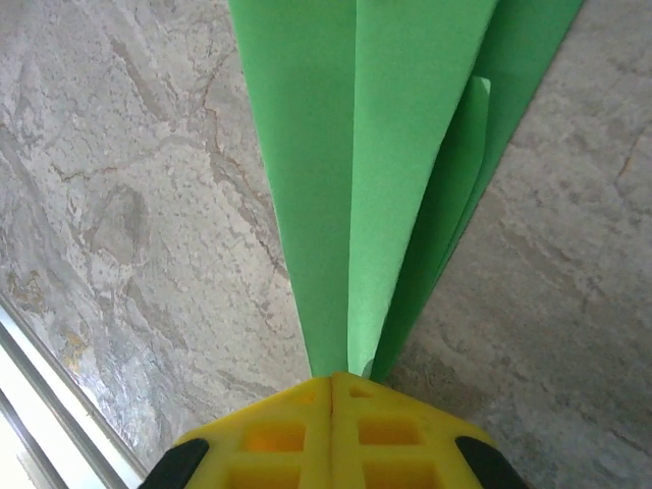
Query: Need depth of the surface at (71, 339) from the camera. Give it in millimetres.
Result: 166 mm.
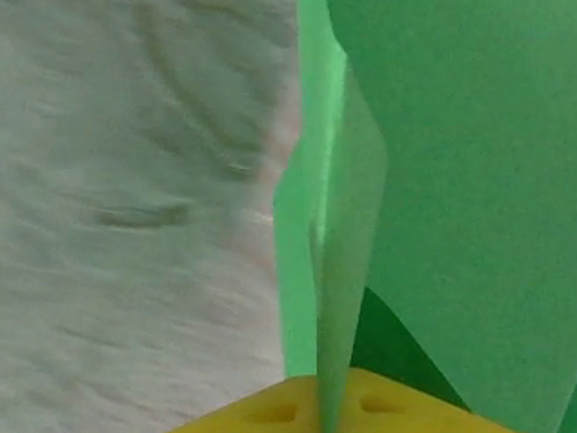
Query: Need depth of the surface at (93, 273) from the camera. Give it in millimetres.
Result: 165 mm.
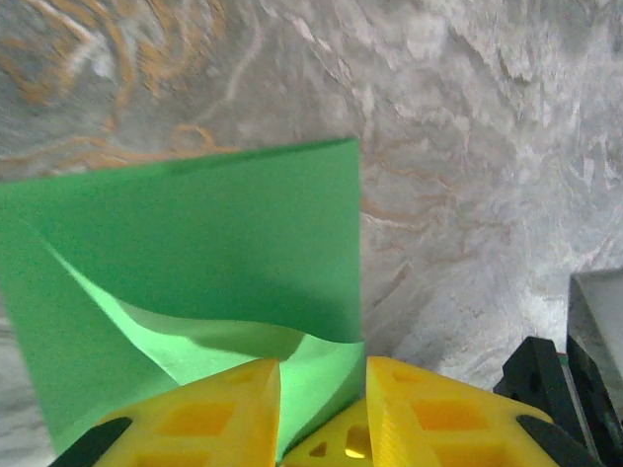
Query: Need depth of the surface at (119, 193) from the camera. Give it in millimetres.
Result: 82 mm.
